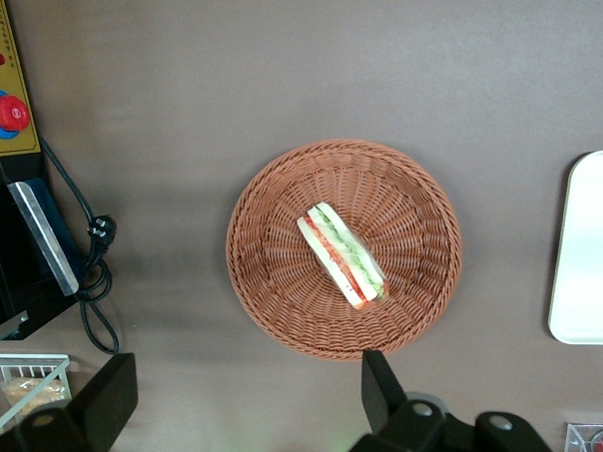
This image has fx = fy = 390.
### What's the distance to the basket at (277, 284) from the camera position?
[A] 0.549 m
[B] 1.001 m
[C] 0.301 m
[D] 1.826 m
[A] 0.549 m

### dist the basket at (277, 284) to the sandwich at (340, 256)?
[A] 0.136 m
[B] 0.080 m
[A] 0.136 m

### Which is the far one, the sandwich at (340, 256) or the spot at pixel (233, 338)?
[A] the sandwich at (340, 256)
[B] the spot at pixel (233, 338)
[B] the spot at pixel (233, 338)

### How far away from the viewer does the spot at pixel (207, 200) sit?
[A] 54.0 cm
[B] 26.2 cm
[A] 54.0 cm

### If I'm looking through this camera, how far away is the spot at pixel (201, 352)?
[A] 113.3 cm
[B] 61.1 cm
[B] 61.1 cm

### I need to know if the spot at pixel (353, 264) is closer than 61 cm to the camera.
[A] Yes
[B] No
[A] Yes

